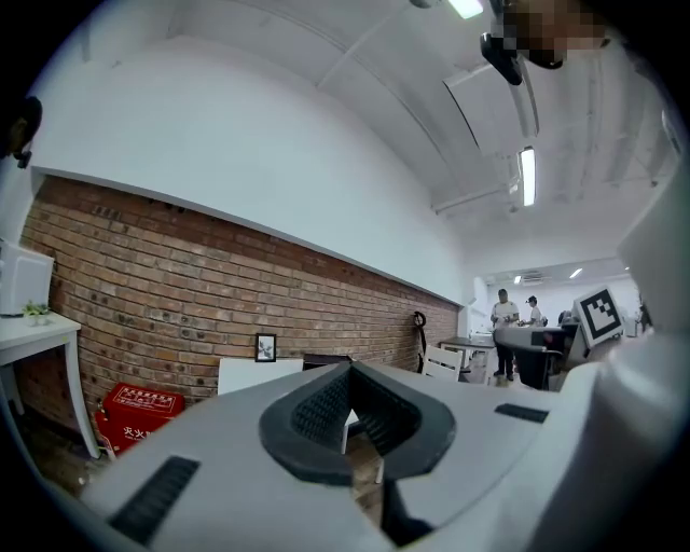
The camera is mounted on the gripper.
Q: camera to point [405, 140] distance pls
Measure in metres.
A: 1.61 m
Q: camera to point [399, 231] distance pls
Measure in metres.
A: 1.51 m
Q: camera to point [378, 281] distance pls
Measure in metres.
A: 1.43 m
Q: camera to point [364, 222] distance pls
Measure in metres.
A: 1.20 m
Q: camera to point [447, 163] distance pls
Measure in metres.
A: 1.79 m
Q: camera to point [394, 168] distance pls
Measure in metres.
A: 1.66 m
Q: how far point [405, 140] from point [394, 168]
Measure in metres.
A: 0.47 m
